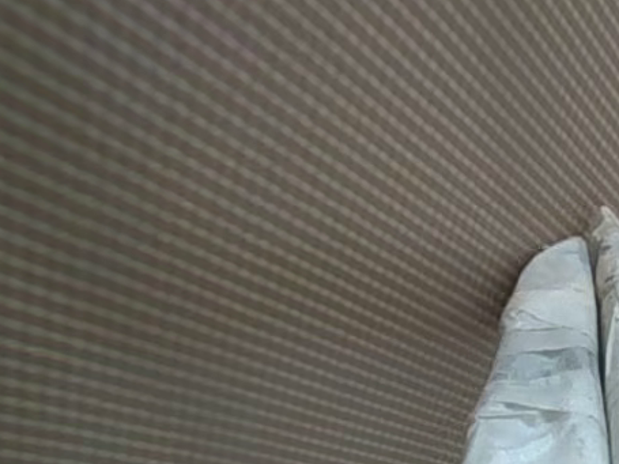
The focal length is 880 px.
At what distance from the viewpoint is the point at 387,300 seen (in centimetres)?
12.9

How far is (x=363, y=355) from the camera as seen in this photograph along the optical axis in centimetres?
13.1

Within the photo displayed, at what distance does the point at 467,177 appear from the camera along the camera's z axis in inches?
5.01

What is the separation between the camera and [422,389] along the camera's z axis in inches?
5.63

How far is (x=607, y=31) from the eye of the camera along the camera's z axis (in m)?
0.129

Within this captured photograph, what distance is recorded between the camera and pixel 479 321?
0.144 m

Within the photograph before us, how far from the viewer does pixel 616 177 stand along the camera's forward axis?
147 millimetres
